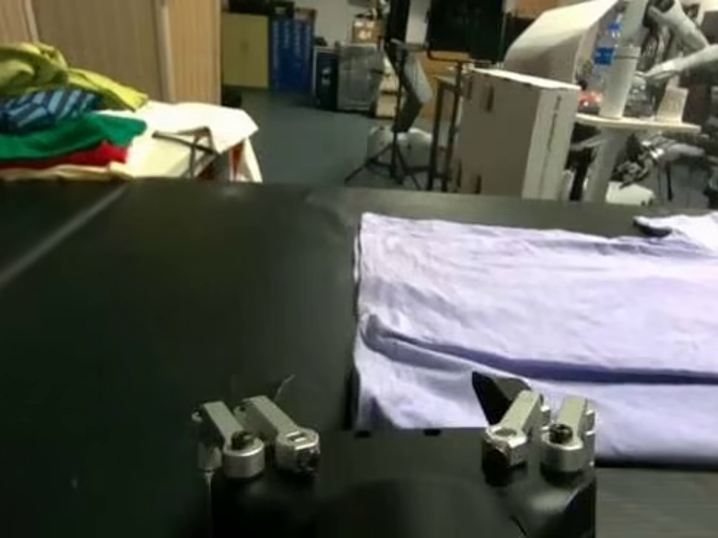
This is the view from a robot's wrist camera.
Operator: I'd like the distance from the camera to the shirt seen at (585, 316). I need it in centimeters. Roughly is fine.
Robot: 36
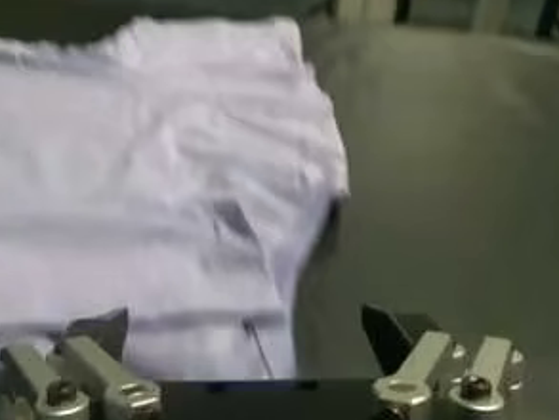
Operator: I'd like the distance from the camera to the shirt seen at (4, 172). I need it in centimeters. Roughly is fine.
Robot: 37
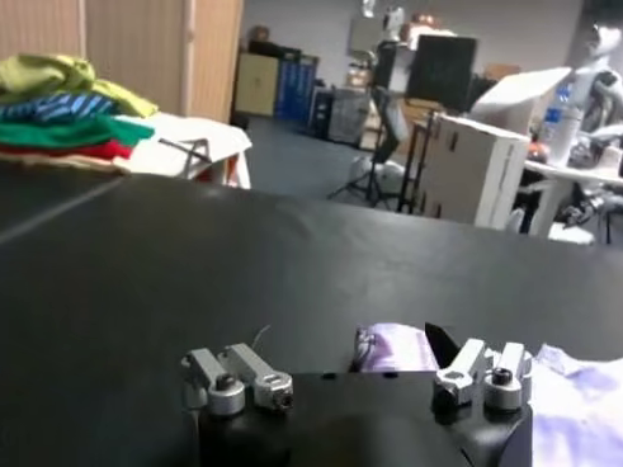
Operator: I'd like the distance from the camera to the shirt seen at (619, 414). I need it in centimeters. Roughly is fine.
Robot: 21
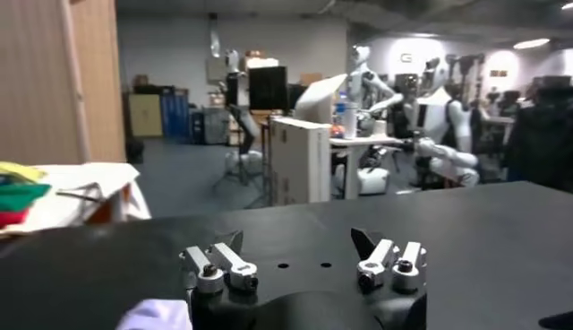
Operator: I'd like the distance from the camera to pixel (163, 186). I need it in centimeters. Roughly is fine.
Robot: 344
